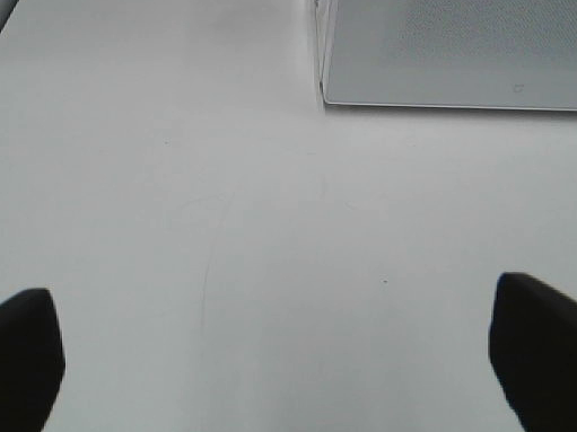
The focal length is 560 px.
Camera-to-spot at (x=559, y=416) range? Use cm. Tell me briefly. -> Estimated at 10.1 cm.
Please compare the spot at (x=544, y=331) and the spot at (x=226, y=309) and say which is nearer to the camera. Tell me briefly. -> The spot at (x=544, y=331), it seems.
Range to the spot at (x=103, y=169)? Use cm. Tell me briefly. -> I'd say 48.4 cm.
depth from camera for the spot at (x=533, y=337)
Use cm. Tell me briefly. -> It's about 10.7 cm away.
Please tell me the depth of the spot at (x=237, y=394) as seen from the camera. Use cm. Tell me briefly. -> About 36.7 cm from the camera.
